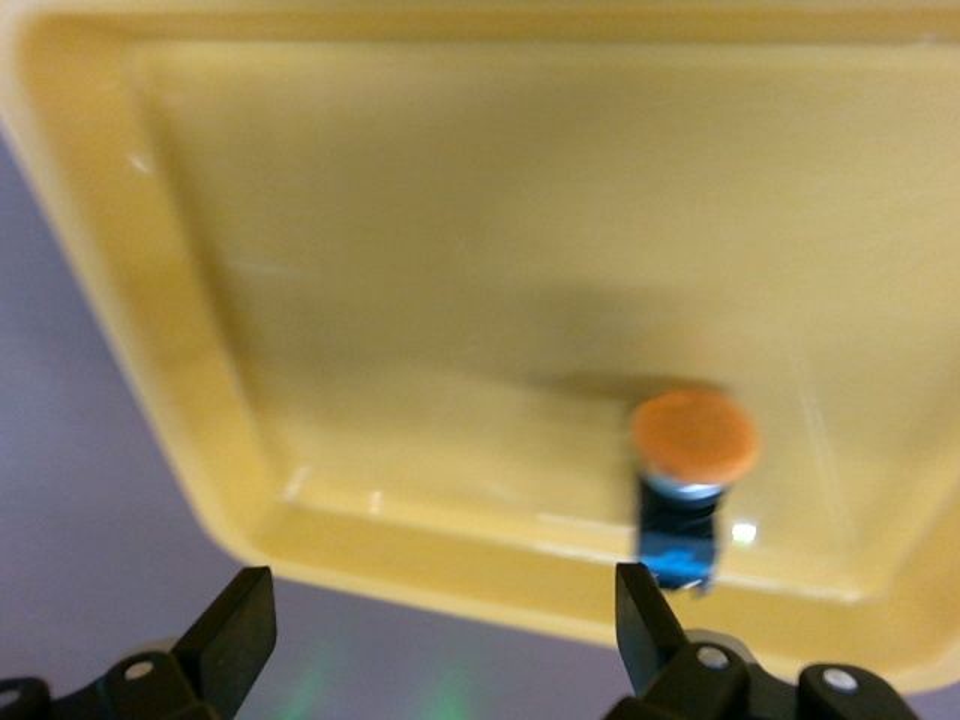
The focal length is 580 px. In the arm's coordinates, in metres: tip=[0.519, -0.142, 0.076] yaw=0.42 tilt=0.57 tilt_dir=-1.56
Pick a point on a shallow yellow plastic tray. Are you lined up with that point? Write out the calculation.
Shallow yellow plastic tray: pixel (395, 248)
Where the gripper would land: (504, 394)
Gap right in the image ≈ -0.039 m
Gap up in the image ≈ 0.059 m
Image right, in the arm's axes = (cos(yaw), sin(yaw)) = (cos(0.42), sin(0.42)) = (0.913, 0.408)
Image up, in the arm's axes = (-sin(yaw), cos(yaw)) = (-0.408, 0.913)
Move = gap right · image right + gap up · image up = -0.039 · (0.913, 0.408) + 0.059 · (-0.408, 0.913) = (-0.060, 0.038) m
New position = tip + move = (0.519, -0.142) + (-0.060, 0.038) = (0.459, -0.104) m
Distance to move = √((-0.060)² + 0.038²) = 0.071 m
Lined up (within 0.02 m)? 0.071 ≥ 0.02, so no
